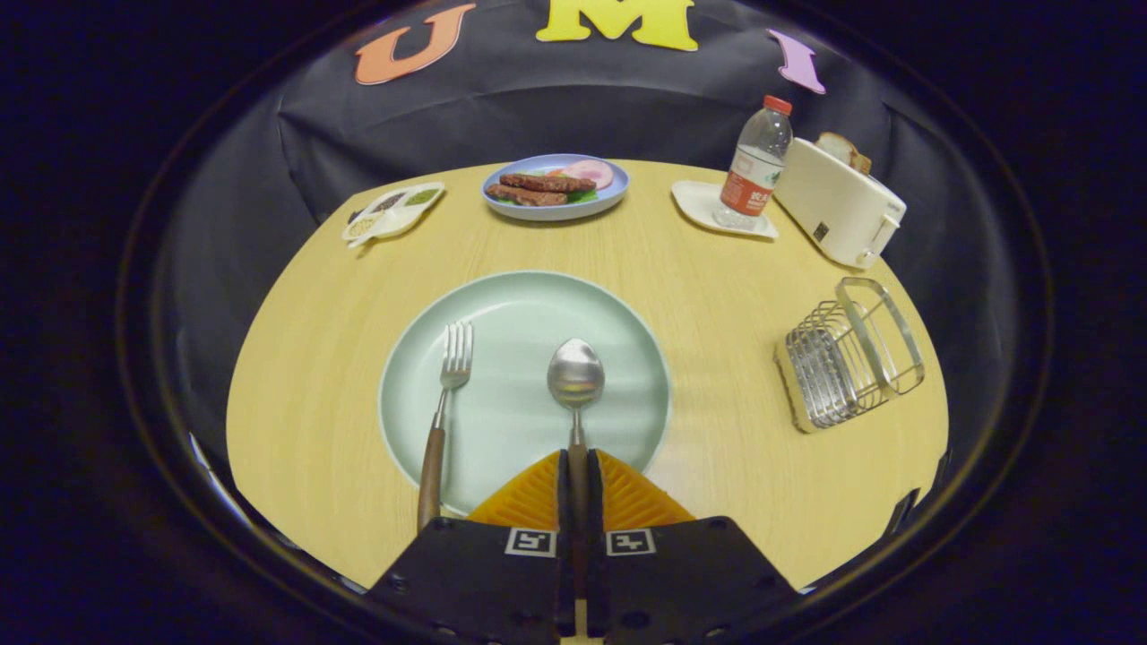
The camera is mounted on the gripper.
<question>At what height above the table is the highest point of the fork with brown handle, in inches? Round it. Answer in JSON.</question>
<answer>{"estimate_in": 2}</answer>
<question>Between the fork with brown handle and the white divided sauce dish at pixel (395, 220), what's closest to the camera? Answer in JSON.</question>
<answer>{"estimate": "fork with brown handle"}</answer>
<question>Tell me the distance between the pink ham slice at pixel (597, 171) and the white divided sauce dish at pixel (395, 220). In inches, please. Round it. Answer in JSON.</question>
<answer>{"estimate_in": 12}</answer>
